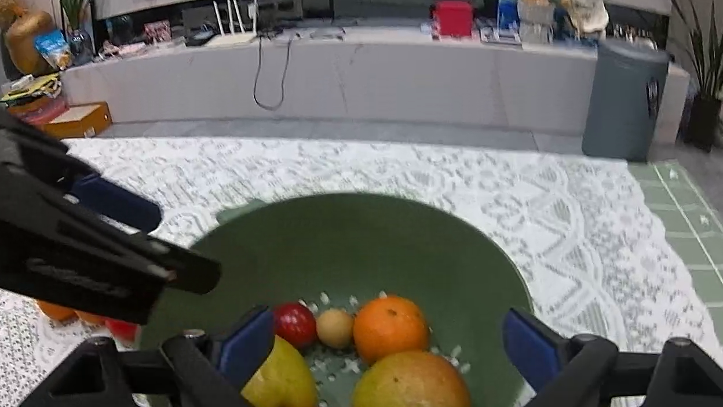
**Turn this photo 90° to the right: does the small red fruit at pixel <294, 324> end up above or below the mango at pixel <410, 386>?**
Above.

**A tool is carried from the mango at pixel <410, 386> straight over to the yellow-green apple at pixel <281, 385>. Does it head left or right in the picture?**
Left.

